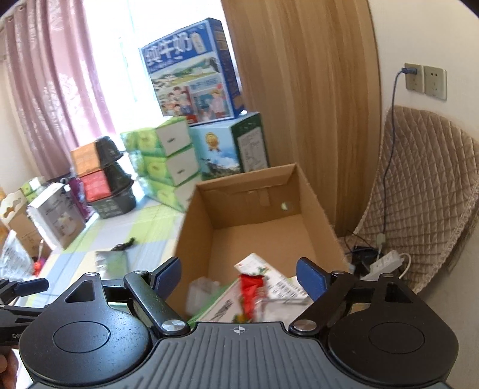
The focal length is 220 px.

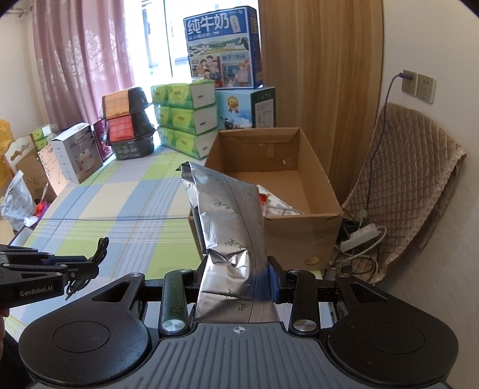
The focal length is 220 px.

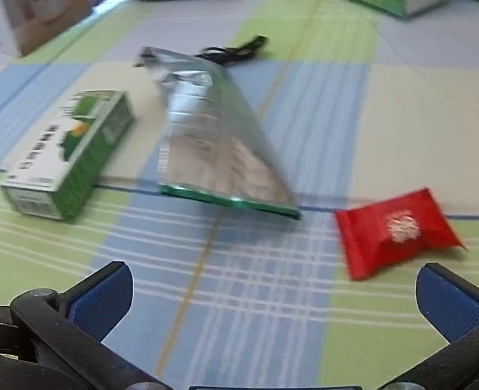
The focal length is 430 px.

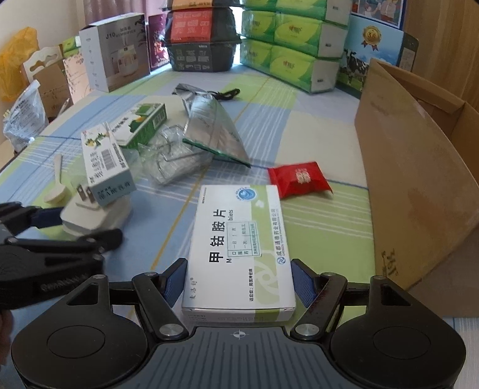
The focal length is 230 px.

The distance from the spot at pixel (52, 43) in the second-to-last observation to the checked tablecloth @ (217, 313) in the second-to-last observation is 17.9 in.
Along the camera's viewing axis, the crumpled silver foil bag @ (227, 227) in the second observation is 4.6 in out.
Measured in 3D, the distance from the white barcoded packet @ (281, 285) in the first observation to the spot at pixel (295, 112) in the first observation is 21.9 in.
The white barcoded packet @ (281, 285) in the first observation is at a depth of 12.1 in.
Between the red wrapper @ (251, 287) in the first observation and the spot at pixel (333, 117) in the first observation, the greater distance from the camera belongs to the spot at pixel (333, 117) in the first observation.
